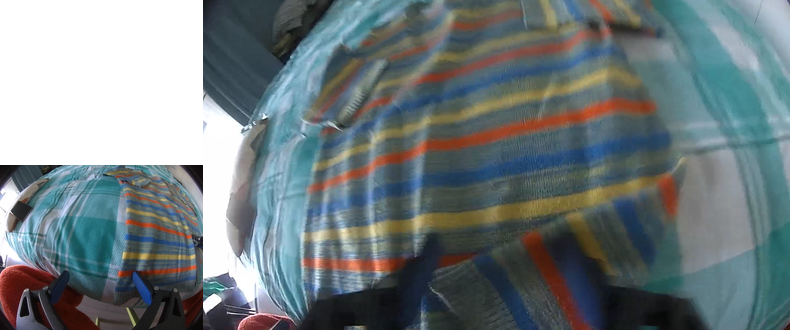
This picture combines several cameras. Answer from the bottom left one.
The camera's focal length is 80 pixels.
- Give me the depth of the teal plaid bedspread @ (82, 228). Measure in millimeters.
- About 123 millimeters
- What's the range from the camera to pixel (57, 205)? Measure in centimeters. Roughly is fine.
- About 15 centimeters
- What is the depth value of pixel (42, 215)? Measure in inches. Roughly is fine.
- About 6 inches
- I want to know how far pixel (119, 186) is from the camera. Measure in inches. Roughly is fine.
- About 6 inches
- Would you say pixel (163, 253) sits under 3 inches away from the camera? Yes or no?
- No
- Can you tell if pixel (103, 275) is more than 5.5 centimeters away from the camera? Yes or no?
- Yes
